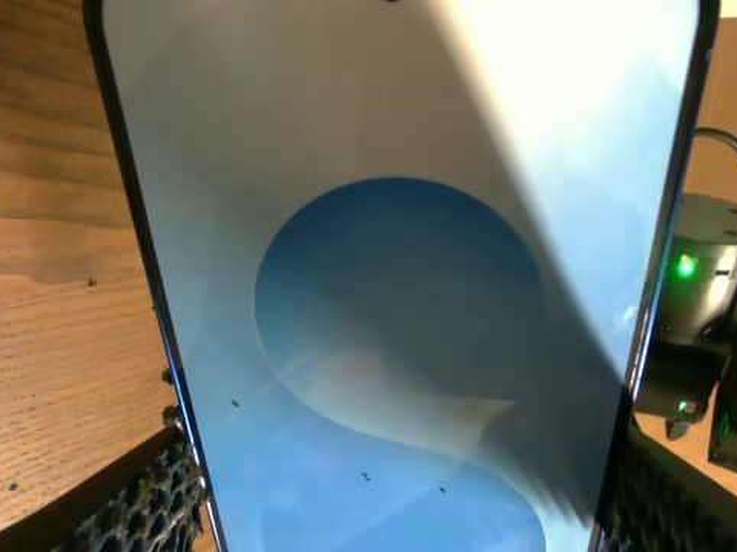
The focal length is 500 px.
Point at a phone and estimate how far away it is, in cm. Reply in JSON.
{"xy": [401, 160], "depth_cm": 6.6}
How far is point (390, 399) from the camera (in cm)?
8.0
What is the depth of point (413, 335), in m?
0.075
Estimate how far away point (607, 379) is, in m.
0.077
